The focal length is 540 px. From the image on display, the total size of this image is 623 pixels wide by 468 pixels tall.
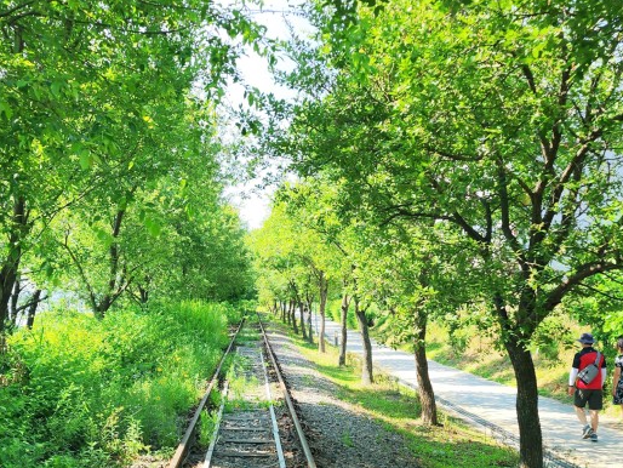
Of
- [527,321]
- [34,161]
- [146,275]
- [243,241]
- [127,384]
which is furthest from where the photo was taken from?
[243,241]

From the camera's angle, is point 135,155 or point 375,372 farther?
point 375,372

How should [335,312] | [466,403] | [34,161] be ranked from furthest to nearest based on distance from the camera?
[335,312], [466,403], [34,161]

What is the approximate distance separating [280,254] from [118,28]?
23.9 meters

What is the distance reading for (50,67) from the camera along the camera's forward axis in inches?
169

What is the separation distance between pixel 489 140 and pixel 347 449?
6.21m

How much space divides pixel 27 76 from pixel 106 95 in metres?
1.15

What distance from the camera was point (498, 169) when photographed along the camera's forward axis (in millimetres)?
7473

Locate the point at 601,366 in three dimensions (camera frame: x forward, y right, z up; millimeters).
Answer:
(12594, 5839, -2791)

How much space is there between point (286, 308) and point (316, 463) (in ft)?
218

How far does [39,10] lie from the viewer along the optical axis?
4262 mm

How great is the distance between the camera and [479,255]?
7.83m

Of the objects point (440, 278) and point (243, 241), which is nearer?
point (440, 278)

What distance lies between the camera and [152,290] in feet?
83.0

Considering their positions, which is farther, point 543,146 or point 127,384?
point 127,384

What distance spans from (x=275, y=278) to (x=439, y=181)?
3495 cm

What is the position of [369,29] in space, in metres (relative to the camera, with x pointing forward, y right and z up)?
(4.63, 0.42, 1.63)

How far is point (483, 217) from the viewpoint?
8491 millimetres

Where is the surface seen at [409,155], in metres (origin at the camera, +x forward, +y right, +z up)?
(7.31, 1.16, 0.97)

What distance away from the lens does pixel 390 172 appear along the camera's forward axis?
8.03 meters

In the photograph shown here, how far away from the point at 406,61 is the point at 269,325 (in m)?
52.5

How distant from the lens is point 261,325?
47.5 metres

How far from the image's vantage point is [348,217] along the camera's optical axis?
9.00 meters
